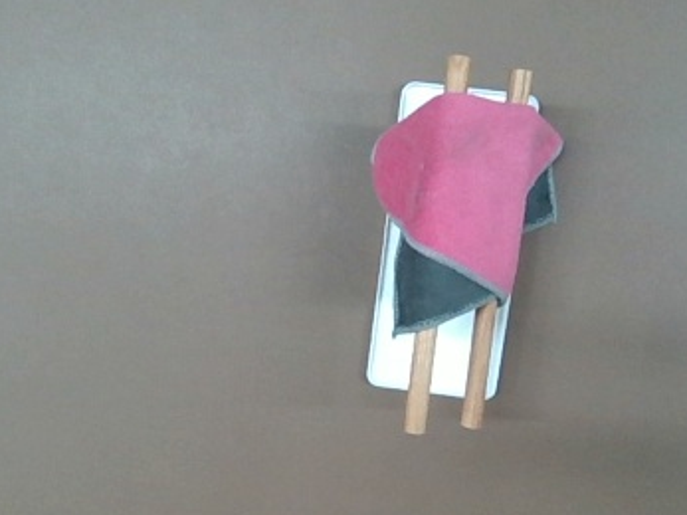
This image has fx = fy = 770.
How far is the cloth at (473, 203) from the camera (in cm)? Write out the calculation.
True size ≈ 13.1 cm
Edge pixels: (457, 94), (488, 299)
Apparent size = √((488 - 457)² + (299 - 94)²) = 207 px
Depth = focal length × true size / apparent size = 770 × 13.1 / 207 = 48.7 cm
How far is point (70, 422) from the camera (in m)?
0.655
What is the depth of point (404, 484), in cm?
65.1
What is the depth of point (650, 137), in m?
0.592
